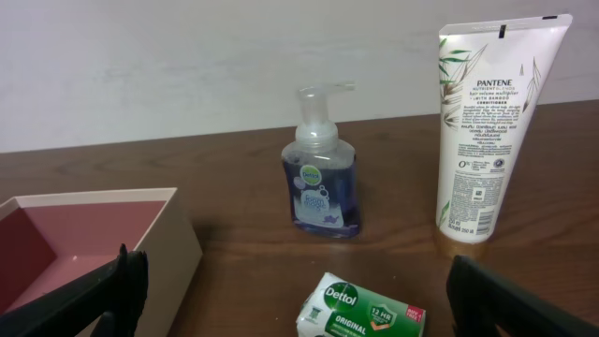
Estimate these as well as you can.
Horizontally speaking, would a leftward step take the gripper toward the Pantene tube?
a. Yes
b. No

b

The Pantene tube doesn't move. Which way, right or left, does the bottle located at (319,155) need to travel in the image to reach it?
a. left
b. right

b

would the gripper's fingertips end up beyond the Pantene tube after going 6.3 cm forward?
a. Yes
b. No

b

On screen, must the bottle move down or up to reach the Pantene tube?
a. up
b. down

a

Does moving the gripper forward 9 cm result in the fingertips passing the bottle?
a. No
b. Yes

a

